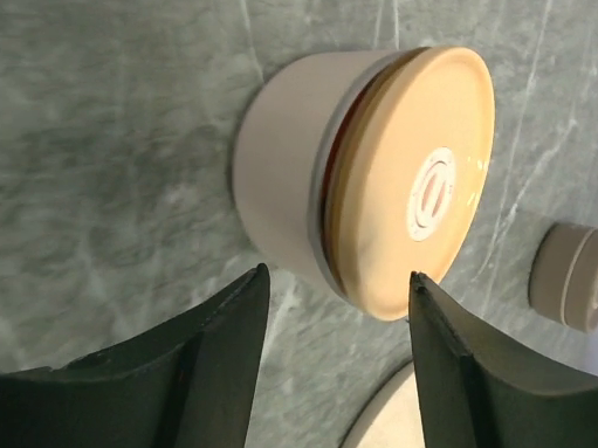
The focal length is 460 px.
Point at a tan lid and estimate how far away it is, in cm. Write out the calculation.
Location: (413, 160)
Endpoints: (370, 312), (446, 48)
Apparent size = √((446 - 370)² + (312 - 48)²) = 275 px
Real size ≈ 10.3 cm
Depth = focal length × real size / apparent size = 460 × 10.3 / 275 = 17.2 cm
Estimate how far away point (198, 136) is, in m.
0.193
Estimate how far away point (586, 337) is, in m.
0.773
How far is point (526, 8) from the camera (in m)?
0.361
